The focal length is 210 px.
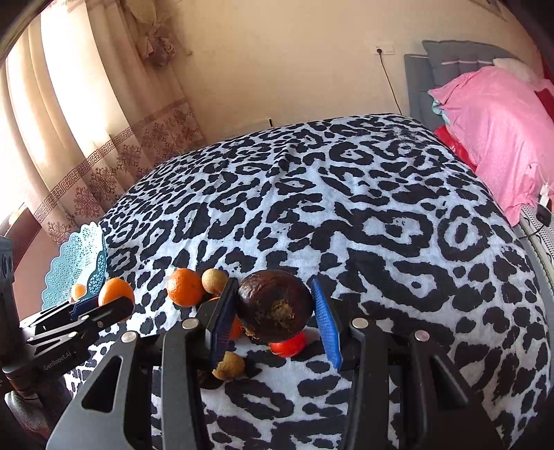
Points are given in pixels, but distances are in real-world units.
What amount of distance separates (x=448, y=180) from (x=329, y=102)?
1.417 m

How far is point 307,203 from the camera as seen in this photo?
25.6 cm

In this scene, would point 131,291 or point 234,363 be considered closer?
point 234,363

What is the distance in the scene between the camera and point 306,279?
0.190 metres

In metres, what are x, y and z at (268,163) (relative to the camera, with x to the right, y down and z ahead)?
(-0.012, -0.111, 0.356)

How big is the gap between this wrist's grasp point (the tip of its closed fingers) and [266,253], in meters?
0.098

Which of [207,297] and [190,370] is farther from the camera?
[207,297]

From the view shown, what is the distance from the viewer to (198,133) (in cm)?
155.4

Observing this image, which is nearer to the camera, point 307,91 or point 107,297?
point 107,297

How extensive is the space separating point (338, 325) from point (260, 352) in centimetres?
10.8

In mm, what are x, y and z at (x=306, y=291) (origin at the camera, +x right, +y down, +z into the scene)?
(17, 35, 113)

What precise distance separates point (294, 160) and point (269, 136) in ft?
0.452

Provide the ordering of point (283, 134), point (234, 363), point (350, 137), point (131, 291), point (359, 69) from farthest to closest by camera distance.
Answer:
point (359, 69)
point (283, 134)
point (350, 137)
point (131, 291)
point (234, 363)

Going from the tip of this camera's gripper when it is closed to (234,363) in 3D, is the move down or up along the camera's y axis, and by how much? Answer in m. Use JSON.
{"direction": "down", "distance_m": 0.067}

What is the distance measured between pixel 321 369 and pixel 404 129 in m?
0.409

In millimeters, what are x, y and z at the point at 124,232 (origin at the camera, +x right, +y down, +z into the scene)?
(-300, 9, 347)

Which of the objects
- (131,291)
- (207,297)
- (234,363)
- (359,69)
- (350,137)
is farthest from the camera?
(359,69)

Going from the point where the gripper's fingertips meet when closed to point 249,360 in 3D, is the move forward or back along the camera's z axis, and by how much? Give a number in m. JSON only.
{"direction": "forward", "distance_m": 0.024}

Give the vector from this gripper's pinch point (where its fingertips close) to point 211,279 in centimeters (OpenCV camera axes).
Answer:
(-6.3, 1.2, 6.5)

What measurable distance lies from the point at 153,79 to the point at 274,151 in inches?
53.88

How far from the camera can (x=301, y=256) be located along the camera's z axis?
8.26 inches

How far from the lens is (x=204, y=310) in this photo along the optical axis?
0.087 metres

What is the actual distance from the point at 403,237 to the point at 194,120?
1.749 meters

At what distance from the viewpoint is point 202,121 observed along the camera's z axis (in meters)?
1.514

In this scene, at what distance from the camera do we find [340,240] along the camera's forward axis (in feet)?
0.687

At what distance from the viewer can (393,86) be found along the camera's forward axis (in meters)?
1.127

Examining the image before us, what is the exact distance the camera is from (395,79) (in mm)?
1096
